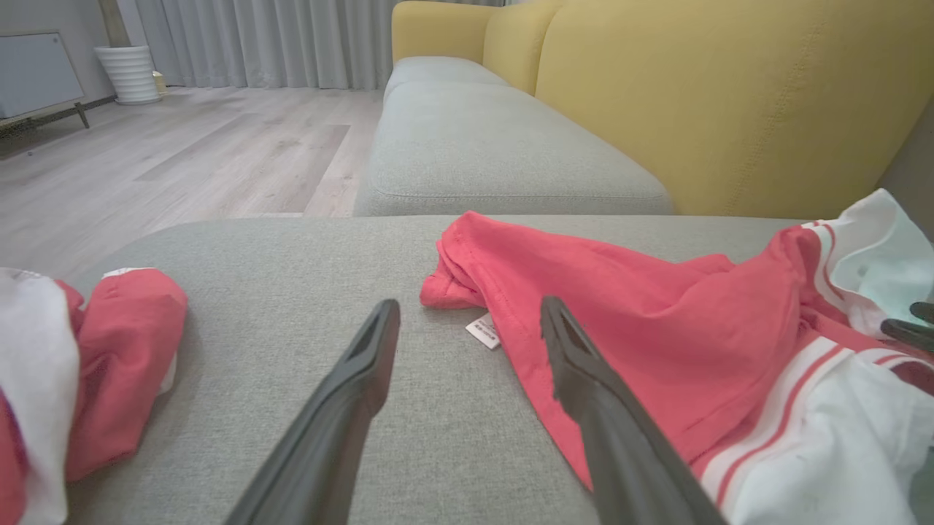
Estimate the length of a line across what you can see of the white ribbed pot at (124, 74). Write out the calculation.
Actual size ≈ 29.7 cm
Edge pixels: (108, 78), (153, 68)
Apparent size = √((153 - 108)² + (78 - 68)²) = 46 px
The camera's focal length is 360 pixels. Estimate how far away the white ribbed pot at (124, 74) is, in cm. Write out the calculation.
Distance from the camera = focal length · actual size / apparent size = 360 · 29.7 / 46 = 232.4 cm
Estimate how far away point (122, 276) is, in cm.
25.9
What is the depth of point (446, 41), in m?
2.43
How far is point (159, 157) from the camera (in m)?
1.58
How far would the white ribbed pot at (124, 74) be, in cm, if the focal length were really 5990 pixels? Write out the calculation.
Distance from the camera = focal length · actual size / apparent size = 5990 · 29.7 / 46 = 3867.5 cm
